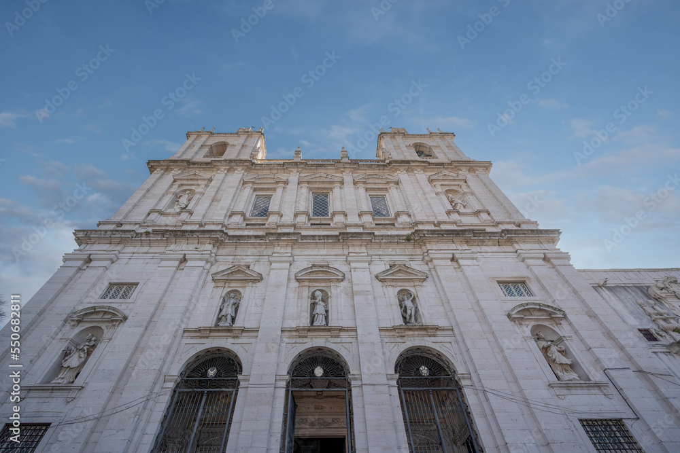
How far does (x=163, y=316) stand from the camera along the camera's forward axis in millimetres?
12984

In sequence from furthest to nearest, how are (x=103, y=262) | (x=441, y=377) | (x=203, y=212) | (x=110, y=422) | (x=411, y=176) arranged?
(x=411, y=176) > (x=203, y=212) > (x=103, y=262) > (x=441, y=377) > (x=110, y=422)

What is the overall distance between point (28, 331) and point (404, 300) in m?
14.1

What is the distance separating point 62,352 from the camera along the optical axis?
39.6 ft

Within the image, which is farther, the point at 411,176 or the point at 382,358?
the point at 411,176

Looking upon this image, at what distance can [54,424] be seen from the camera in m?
10.1

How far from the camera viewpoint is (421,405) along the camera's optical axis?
11.8 meters

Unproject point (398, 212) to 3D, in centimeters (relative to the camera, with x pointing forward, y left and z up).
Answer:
(1897, -322, 75)

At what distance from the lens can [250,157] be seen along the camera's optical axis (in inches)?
925

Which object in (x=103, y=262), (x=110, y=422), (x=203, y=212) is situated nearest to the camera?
(x=110, y=422)

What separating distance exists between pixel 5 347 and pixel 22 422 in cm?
298

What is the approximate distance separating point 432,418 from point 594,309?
7.72m

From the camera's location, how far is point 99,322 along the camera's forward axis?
13.0 metres

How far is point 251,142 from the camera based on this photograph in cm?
2634

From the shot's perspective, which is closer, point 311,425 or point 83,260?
point 311,425

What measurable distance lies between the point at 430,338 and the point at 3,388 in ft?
46.3

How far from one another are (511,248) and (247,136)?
20.5 metres

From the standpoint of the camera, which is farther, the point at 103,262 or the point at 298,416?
the point at 103,262

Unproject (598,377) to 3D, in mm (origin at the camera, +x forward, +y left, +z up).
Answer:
(11539, -8723, -5113)

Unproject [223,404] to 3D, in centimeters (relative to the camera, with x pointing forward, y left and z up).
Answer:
(1198, 408, -624)

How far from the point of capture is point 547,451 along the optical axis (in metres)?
9.80

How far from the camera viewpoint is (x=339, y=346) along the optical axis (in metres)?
12.5

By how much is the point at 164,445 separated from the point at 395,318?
8.86 metres
